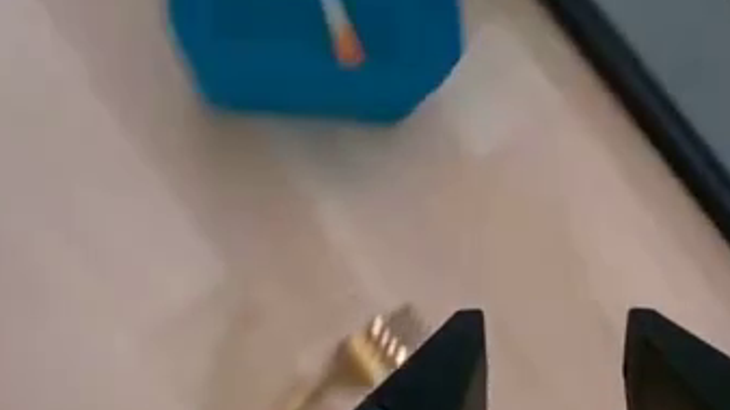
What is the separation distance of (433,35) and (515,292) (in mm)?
142

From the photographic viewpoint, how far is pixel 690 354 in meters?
0.081

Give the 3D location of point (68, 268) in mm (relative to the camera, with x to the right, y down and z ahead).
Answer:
(-124, 28, 325)

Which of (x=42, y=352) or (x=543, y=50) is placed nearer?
(x=42, y=352)

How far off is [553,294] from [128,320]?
202 millimetres

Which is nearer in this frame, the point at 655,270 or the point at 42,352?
the point at 42,352

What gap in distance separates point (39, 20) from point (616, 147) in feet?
1.000

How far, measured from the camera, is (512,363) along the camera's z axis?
0.340 metres

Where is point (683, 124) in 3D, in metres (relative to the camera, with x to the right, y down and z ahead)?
(0.189, -0.049, 0.393)

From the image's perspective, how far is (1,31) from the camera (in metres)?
0.360

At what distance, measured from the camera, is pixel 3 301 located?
31.7cm

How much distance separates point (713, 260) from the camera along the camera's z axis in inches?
14.98

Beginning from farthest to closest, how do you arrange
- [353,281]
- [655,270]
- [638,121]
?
[638,121] > [655,270] > [353,281]

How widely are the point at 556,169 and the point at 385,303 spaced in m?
0.126

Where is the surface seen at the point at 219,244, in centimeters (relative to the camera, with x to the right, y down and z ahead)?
(-6.5, 1.9, 34.0)

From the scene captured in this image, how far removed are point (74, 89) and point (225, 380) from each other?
15.4 centimetres

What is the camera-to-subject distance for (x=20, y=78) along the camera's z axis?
13.91 inches

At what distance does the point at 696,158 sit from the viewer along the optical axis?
1.267 feet

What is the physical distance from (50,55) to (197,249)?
0.116 m

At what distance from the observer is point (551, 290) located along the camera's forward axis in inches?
14.09

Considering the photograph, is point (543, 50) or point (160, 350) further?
point (543, 50)

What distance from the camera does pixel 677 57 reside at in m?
1.511

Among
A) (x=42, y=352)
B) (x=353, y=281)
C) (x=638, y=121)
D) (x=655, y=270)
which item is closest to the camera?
(x=42, y=352)
